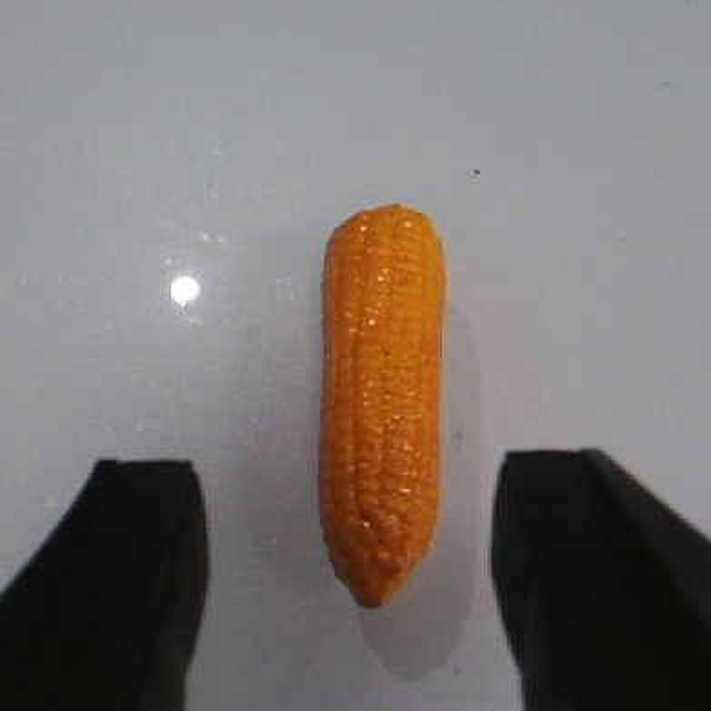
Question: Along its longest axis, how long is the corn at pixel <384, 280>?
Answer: 12.7 cm.

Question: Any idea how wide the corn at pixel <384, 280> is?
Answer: 3.6 cm.

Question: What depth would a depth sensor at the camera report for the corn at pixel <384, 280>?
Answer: 28.8 cm.

